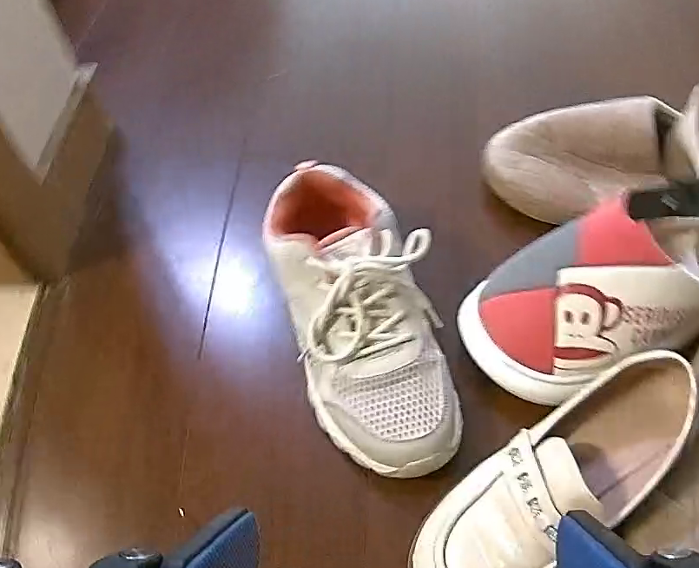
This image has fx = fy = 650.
The camera sees the spot at pixel <400, 567> at a depth of 0.41 metres.
Of the spot at pixel <506, 463> and the spot at pixel <194, 326>, the one sitting further away is the spot at pixel <194, 326>.
The spot at pixel <517, 161> lies at roughly 0.55 metres from the camera.
